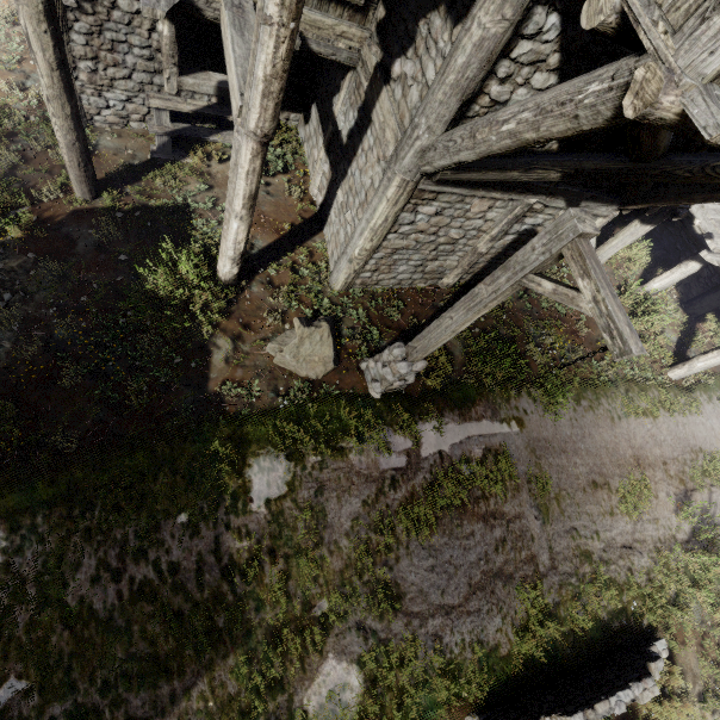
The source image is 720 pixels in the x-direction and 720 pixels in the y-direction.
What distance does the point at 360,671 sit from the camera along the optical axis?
18.8ft

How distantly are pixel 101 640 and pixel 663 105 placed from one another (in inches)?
324

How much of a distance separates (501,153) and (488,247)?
12.2 ft

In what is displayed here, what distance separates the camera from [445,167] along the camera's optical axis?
507cm

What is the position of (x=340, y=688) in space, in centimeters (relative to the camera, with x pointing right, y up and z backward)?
(-28, -476, -562)

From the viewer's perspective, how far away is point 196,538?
585 cm

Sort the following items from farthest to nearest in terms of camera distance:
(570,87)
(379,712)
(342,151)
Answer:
(342,151) → (379,712) → (570,87)

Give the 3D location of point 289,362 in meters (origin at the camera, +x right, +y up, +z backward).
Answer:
(-1.32, -0.04, -7.18)

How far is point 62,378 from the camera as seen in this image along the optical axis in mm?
6598

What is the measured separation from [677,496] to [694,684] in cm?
350

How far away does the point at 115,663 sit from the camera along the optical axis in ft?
16.8

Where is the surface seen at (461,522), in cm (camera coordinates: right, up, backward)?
(187, -296, -697)

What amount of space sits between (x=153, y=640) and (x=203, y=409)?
3320mm

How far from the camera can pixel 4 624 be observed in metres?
5.06

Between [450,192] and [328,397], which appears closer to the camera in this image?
[450,192]

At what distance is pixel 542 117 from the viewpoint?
3.49m

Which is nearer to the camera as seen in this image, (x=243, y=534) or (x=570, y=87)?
(x=570, y=87)

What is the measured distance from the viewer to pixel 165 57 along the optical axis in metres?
7.84

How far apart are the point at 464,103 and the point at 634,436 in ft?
27.4

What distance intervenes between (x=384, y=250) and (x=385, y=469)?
4.10 metres

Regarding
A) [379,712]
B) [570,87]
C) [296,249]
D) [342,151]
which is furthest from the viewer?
[296,249]

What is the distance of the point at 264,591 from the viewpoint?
5.82 meters
